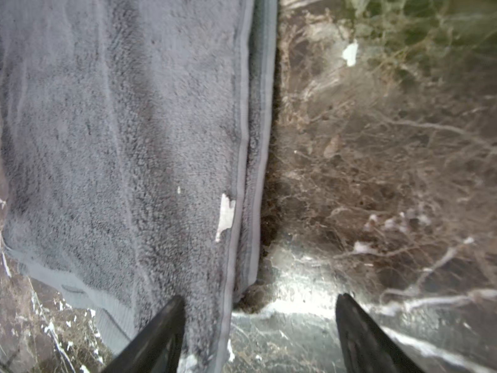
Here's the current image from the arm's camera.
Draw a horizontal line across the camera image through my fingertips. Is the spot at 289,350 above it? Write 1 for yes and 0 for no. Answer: 0
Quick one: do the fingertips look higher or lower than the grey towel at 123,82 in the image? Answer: lower
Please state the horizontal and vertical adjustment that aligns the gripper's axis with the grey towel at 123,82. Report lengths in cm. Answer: 8.8 to the left, 8.3 up
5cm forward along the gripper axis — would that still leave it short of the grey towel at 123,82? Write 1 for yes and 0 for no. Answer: 1
